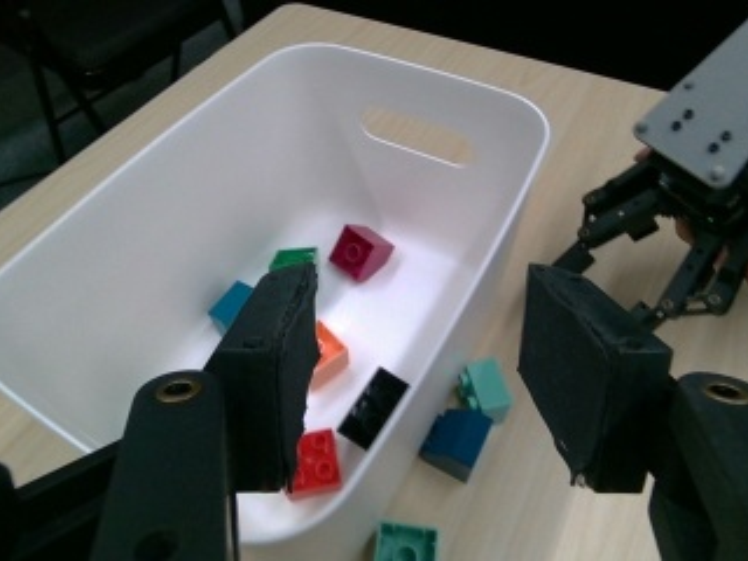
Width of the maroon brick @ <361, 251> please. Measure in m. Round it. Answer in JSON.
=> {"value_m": 0.04}
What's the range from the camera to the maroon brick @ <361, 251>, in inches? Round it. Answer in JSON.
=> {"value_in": 15}
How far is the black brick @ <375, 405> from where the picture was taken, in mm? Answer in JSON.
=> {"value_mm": 301}
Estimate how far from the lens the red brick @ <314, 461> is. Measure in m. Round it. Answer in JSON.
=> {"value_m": 0.29}
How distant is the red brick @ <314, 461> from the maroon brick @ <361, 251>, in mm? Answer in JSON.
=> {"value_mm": 152}
